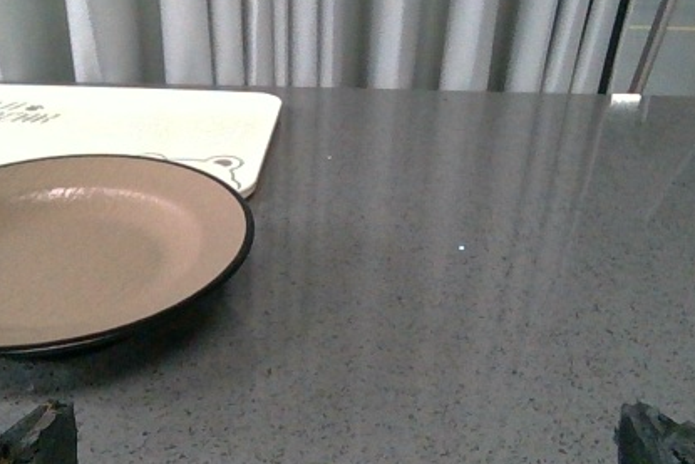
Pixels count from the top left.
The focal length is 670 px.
[request] gripper pushed 50 centimetres where it points... still short of the plate at pixel 56,253? Answer in JSON.
[reply] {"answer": false}
[request] How far do the fingertips need to slide left or right to match up with the plate at pixel 56,253, in cm? Answer in JSON. Use signs: + is left.
[reply] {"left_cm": 14.5}
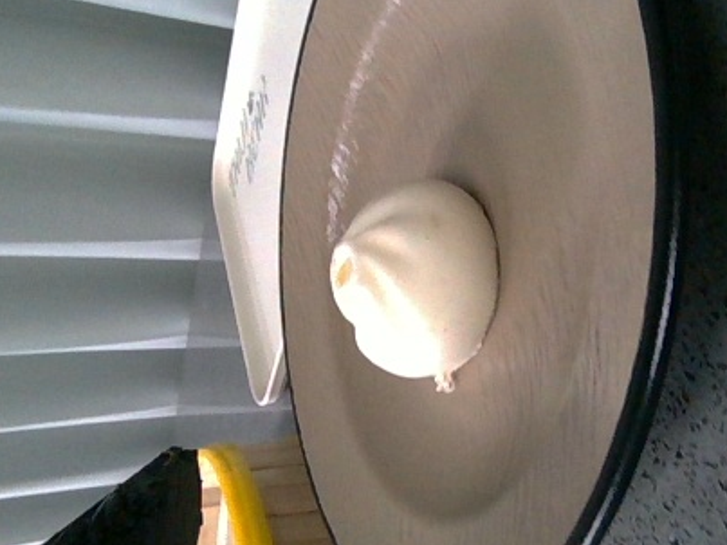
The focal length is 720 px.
[request] gripper pushed 30 centimetres where it points... still short of the plate at pixel 484,47? Answer in JSON.
[reply] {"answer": false}
[request] How far do the fingertips need to slide left or right to match up with the plate at pixel 484,47, in cm? Answer in JSON. Positive means left.
[reply] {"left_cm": -1.1}
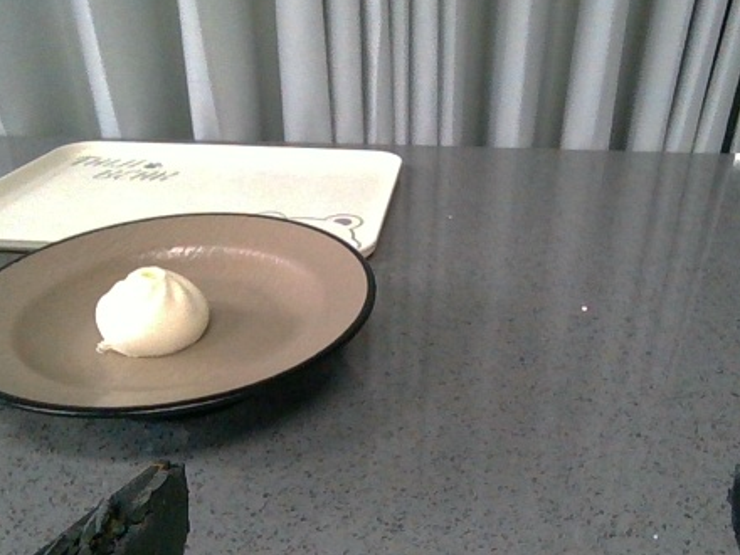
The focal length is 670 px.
[request] gripper pushed 15 centimetres where it points... still short of the plate at pixel 286,288? Answer in JSON.
[reply] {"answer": true}
[request] How far do the fingertips need to slide left or right to match up with the plate at pixel 286,288, in cm? Answer in JSON. Use signs: + is left.
[reply] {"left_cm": 7.4}
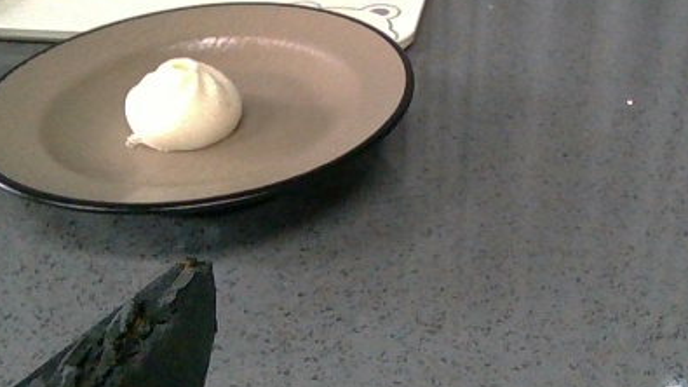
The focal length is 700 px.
[request] gripper pushed 20 centimetres where it points... still short of the plate at pixel 326,84? Answer in JSON.
[reply] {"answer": true}
[request] How far do the fingertips need to slide left or right to match up with the plate at pixel 326,84, in cm? Answer in JSON. Count left as positive.
[reply] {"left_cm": 6.8}
